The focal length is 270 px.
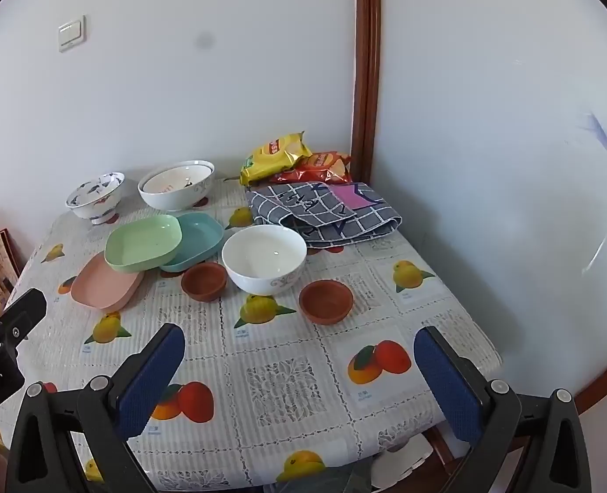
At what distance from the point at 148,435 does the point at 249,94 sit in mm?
748

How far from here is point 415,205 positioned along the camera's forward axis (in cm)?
63.7

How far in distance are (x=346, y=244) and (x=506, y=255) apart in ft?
1.020

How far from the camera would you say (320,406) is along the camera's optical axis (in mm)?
261

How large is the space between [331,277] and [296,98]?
0.531m

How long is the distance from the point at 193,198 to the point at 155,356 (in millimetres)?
536

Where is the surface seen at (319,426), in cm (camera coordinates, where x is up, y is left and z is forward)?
(-19.2, -1.8, 24.3)

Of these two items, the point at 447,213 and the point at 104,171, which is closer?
the point at 447,213

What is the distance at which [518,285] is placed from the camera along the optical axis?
370 millimetres

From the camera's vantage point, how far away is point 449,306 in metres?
0.370

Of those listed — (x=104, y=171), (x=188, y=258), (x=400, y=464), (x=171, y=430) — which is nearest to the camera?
(x=171, y=430)

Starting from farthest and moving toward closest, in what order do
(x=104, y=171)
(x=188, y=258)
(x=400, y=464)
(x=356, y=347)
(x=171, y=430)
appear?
1. (x=104, y=171)
2. (x=400, y=464)
3. (x=188, y=258)
4. (x=356, y=347)
5. (x=171, y=430)

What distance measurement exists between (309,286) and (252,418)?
0.622ft

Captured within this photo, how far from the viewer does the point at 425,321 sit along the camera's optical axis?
0.350m

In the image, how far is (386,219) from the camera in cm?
47.2

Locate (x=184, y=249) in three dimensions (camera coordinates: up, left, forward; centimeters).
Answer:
(-0.5, 21.7, 45.9)

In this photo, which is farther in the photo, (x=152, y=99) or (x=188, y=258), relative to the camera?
(x=152, y=99)

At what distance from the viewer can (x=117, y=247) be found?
399mm

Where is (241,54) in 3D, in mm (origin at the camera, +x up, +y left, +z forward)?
(496, 158, 555)

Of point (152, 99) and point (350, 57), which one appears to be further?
point (350, 57)

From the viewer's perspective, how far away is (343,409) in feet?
0.848

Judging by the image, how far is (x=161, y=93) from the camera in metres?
0.547

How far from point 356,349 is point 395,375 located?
0.201 ft
